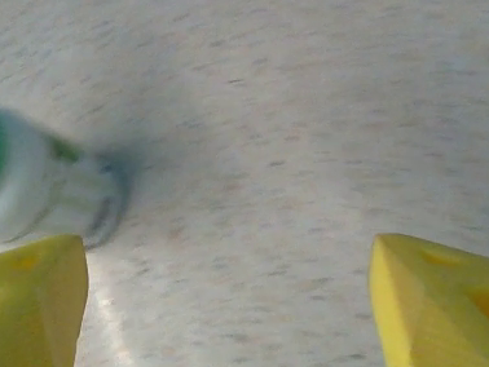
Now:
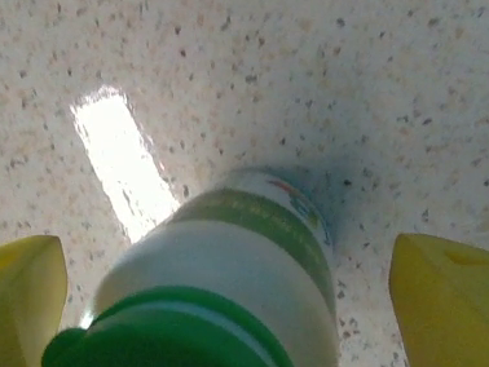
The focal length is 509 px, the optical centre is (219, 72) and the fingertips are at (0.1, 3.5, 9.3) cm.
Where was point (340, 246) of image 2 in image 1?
[137, 211]
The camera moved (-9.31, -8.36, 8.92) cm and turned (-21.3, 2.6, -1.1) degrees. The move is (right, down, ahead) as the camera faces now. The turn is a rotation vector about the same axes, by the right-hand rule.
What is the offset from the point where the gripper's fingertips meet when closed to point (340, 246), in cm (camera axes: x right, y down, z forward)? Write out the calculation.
Match in image 1: (137, 211)
Lens distortion: small
Without the rotation = (137, 211) rotated by (21.3, -2.6, 1.1) degrees = (115, 17)
Disparity in y = 17 - 246 = -229 px
Pixels from centre = 17 - 72 = -55 px
Depth = (focal length × move down - pixels from centre × move ahead) / disparity = (509 × (-8.36) - (-55) × 8.92) / (-229) = (-4255.24 - (-490.6)) / (-229) = -3764.64 / (-229) = 16.4 cm
Right of the camera = (x - centre x) × depth / focal length = (340 - 219) × 16.4 / 509 = 3.9 cm
Down from the camera = (y - centre y) × depth / focal length = (246 - 72) × 16.4 / 509 = 5.6 cm
Offset = (right, down, depth) - fingertips = (3.9, 5.6, 16.4) - (0.1, 3.5, 9.3) = (3.8, 2.1, 7.1) cm
Between the fingers? no
